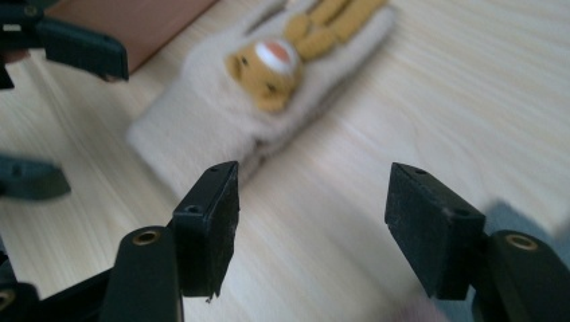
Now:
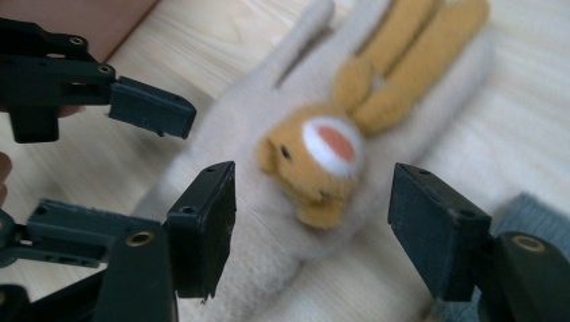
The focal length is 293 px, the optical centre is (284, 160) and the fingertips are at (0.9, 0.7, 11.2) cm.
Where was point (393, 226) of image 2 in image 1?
[389, 225]
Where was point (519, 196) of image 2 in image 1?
[497, 203]
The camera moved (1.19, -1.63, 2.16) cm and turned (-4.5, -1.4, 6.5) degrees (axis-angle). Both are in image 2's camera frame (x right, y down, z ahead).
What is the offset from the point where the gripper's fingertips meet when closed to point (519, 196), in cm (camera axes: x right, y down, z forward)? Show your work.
Same point in image 1: (497, 203)
Lens distortion: small
Corrected for the turn = (497, 203) rotated by (4.5, 1.4, -6.5) degrees = (509, 155)
Shift in y = 155 - 196 = -41 px
Pixels from centre = 155 - 160 = -5 px
Depth = (focal length · move down - pixels from centre · move ahead) / shift = (293 · (-1.63) - (-5) · 2.16) / (-41) = (-477.59 - (-10.8)) / (-41) = -466.79 / (-41) = 11.4 cm
Right of the camera = (x - centre x) · depth / focal length = (519 - 284) · 11.4 / 293 = 9.1 cm
Down from the camera = (y - centre y) · depth / focal length = (196 - 160) · 11.4 / 293 = 1.4 cm
From the fingertips = (right, down, depth) - fingertips = (9.1, 1.4, 11.4) - (0.9, 0.7, 11.2) = (8.2, 0.7, 0.2) cm
Would the fingertips close on that exact spot? no
